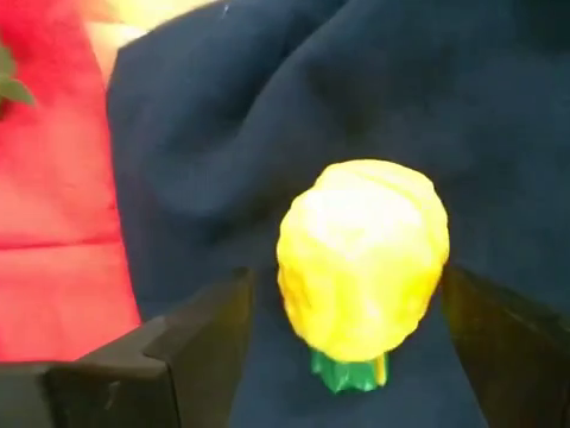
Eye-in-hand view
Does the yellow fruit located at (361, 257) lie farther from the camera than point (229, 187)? No
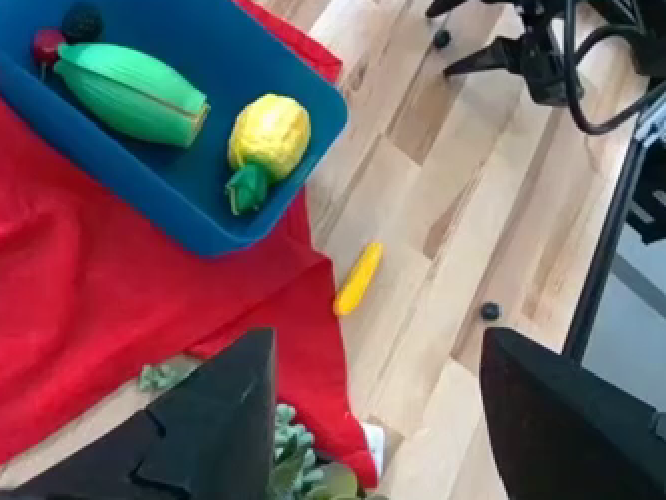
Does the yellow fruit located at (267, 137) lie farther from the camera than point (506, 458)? Yes
